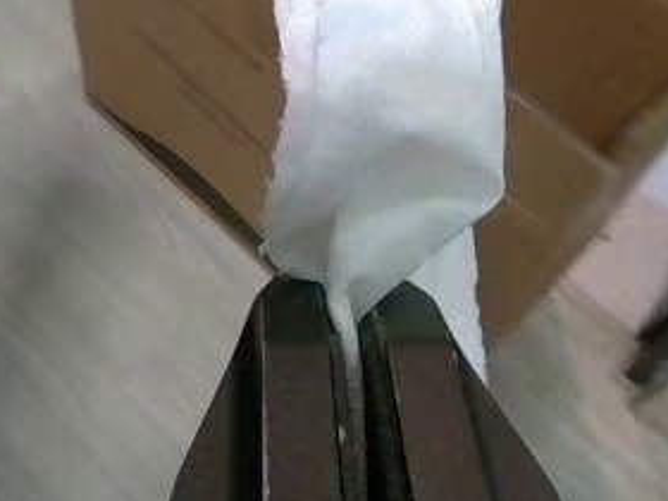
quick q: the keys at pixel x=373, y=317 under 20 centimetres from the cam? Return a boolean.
This photo doesn't show any keys.
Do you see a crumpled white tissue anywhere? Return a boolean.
true
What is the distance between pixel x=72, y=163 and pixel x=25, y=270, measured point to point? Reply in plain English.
I'd say 10.5 centimetres.
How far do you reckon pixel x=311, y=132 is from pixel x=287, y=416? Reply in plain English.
2.6 centimetres or so.
